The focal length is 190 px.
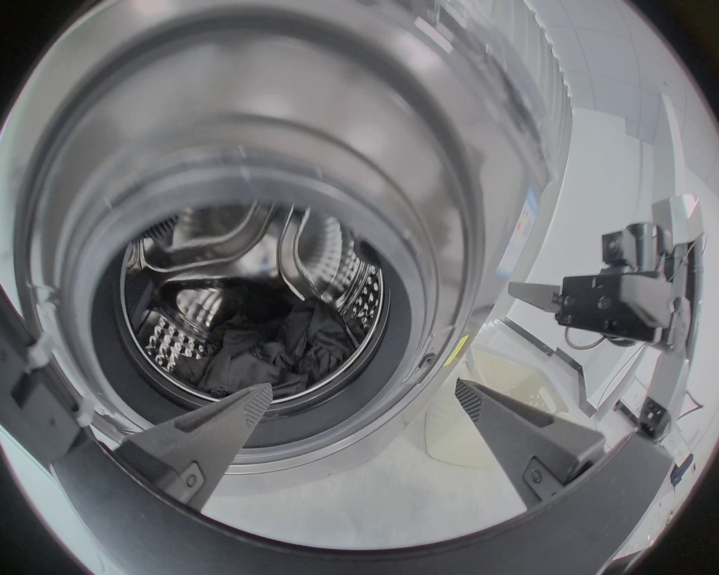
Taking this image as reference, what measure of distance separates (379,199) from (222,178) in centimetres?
8.3

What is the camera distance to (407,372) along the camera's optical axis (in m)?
0.235

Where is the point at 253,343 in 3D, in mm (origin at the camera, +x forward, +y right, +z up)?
(321, -191, -102)

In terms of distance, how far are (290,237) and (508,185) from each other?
349mm

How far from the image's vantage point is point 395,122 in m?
0.085

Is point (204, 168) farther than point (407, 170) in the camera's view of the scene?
No

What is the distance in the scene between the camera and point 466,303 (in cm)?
20.9

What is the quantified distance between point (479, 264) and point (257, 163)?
0.205m

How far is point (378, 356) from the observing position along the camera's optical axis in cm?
24.7

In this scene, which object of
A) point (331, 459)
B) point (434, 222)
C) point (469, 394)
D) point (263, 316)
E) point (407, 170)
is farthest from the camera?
point (263, 316)

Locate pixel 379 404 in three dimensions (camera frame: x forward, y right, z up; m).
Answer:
(0.248, 0.029, -0.166)

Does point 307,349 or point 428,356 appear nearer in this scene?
point 428,356

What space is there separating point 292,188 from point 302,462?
37.3cm

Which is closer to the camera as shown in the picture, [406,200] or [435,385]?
[406,200]

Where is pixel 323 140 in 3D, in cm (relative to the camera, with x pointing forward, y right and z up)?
(8.0, -1.7, 7.2)

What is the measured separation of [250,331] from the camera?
351 millimetres

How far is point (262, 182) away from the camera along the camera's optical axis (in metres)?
0.076

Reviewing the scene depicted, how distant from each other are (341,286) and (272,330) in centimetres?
19.8

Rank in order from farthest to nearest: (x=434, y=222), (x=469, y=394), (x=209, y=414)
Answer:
(x=434, y=222), (x=469, y=394), (x=209, y=414)

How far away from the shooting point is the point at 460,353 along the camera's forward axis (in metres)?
0.278

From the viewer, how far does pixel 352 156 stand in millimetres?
90

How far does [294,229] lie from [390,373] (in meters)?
0.300

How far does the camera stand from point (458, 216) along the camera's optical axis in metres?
0.139
